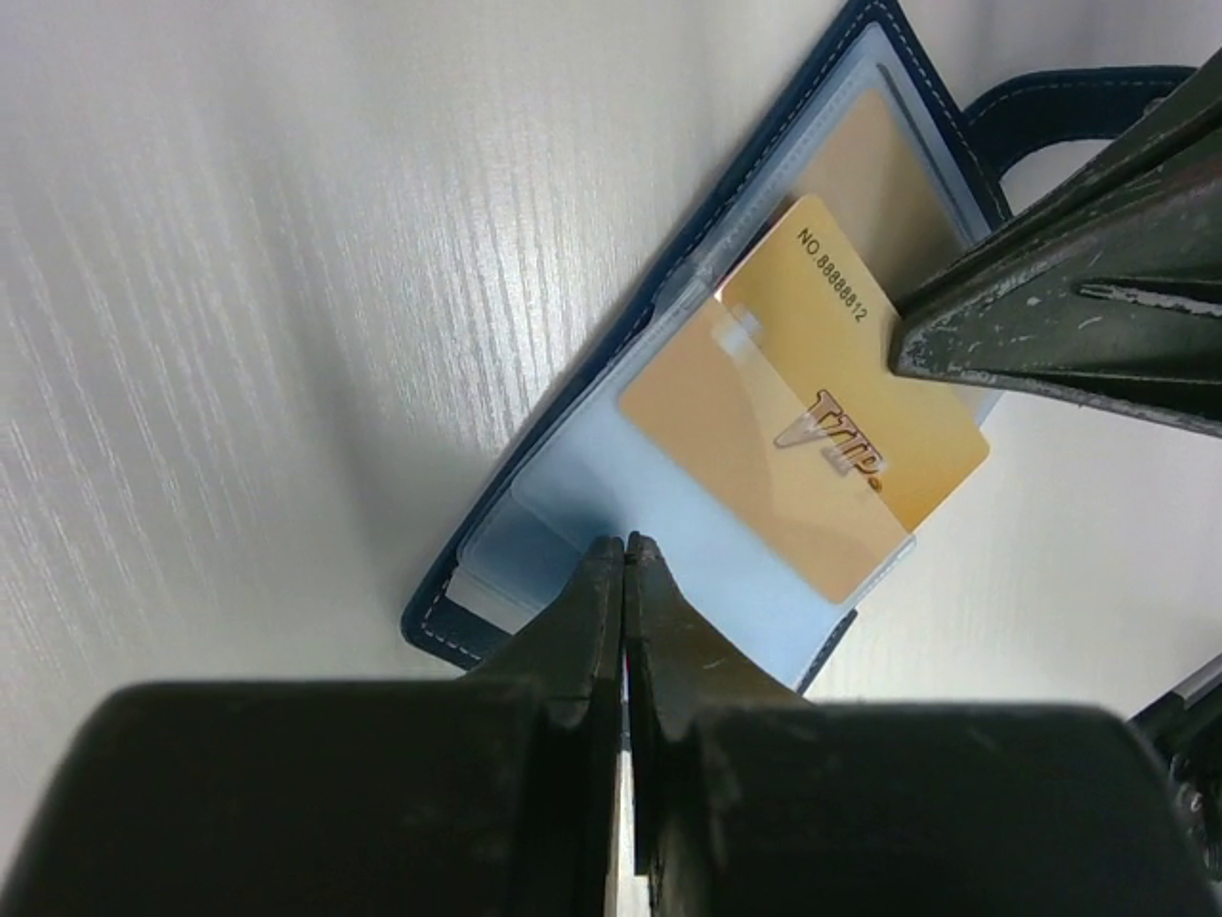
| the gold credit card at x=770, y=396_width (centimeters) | 5 |
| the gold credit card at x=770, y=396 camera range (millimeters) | 152 |
